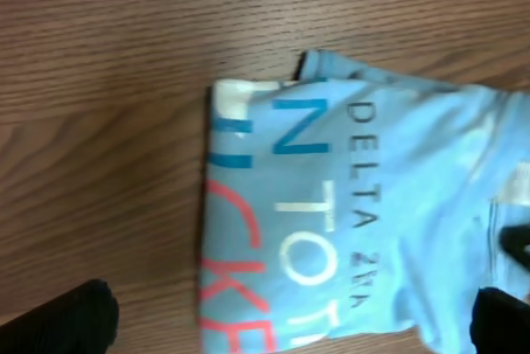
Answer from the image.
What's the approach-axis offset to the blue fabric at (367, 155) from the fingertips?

146 mm

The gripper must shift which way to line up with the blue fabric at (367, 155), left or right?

right

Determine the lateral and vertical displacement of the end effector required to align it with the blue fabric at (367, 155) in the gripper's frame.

right by 46 mm, down by 26 mm

